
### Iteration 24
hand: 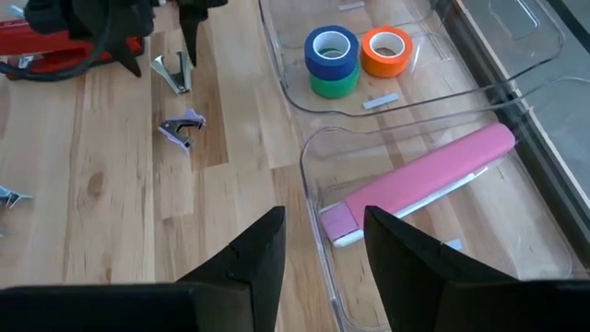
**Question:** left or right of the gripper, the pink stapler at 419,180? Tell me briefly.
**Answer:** My answer: right.


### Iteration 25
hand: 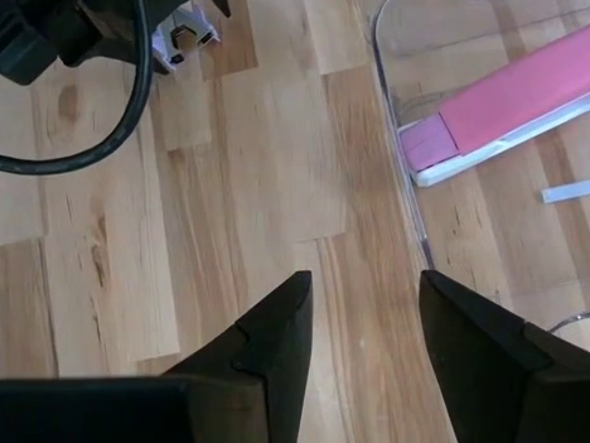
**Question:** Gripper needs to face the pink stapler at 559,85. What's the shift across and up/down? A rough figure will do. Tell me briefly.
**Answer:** Approximately 11 cm to the right and 5 cm up.

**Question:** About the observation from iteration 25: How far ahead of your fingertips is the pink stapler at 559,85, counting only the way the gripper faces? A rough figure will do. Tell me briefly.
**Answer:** About 13 cm.

